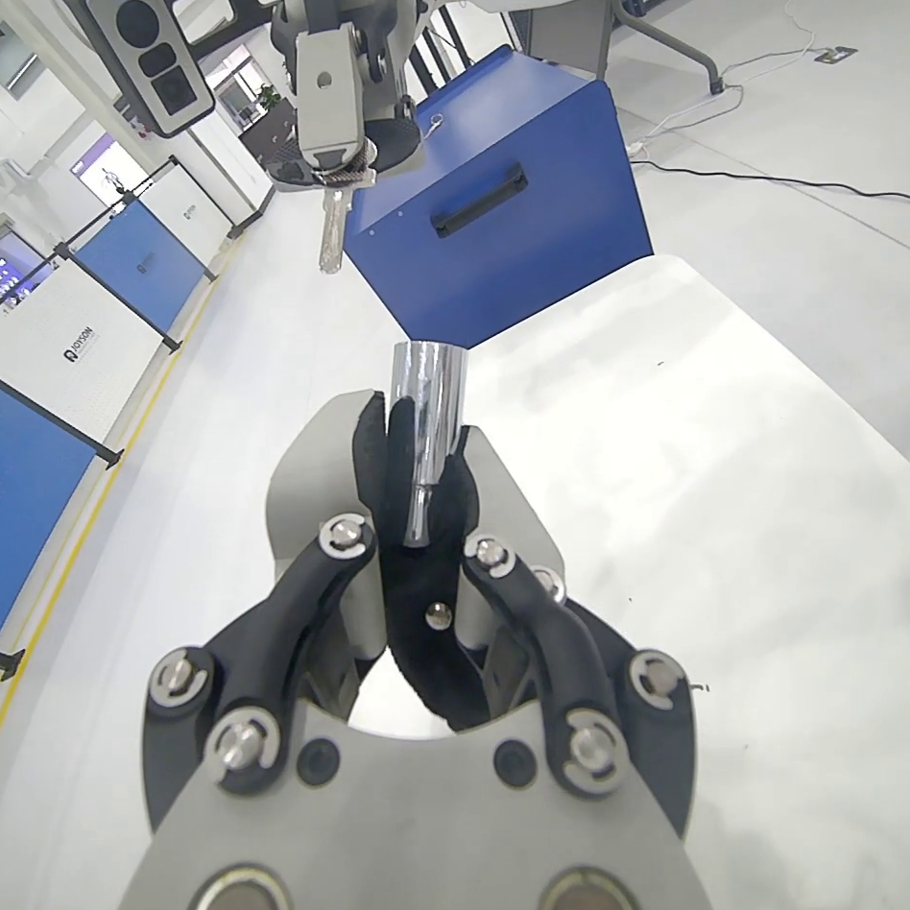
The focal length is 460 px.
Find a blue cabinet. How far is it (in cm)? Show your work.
Position in the image: (508, 195)
Endpoints: (356, 264), (618, 128)
Apparent size = √((618 - 356)² + (264 - 128)²) = 295 px
Actual size ≈ 40.3 cm
Depth = focal length · actual size / apparent size = 460 · 40.3 / 295 = 62.8 cm
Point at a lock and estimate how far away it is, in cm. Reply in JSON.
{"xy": [427, 423], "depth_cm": 10.9}
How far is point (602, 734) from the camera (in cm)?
6.0
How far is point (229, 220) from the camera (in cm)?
598.6
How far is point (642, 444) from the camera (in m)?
0.460
